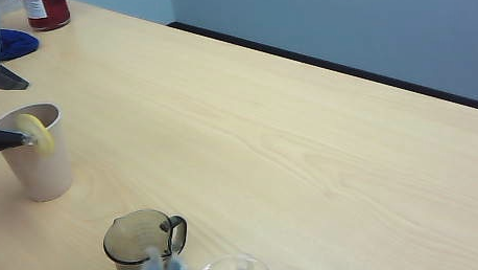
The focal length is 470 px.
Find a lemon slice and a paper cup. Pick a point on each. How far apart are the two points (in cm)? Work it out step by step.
Lemon slice: pixel (29, 125), depth ≈ 50.7 cm
Paper cup: pixel (45, 175), depth ≈ 52.9 cm
Offset across the image ≈ 5.8 cm
Depth offset = 52.9 − 50.7 = 2.2 cm
Total distance = √(offset across the image² + depth offset²) = √(5.8² + 2.2²) = 6.2 cm
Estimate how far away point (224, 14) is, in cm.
217.7
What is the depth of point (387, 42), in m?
1.660
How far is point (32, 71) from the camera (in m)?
0.863
